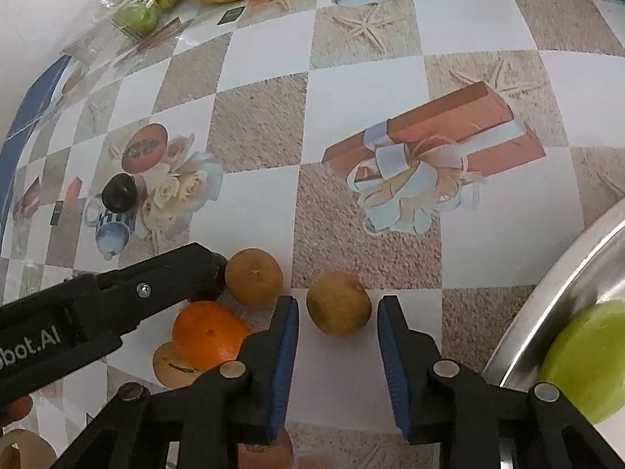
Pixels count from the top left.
When the brown round fruit @ 338,303 is pulled away from the green fruit @ 598,349, which side of the brown round fruit @ 338,303 goes last, right or left?
Answer:
Right
In a mirrored copy of this image, which would be further right, the brown round fruit @ 338,303 or the green fruit @ 598,349?
Answer:
The brown round fruit
Relative to the green fruit @ 598,349, does the brown round fruit @ 338,303 belong to the foreground or the background of the shot?
Answer:
The background
If the camera had to dodge the steel plate @ 556,281, which way should it dodge, left or right?
Answer:
Left
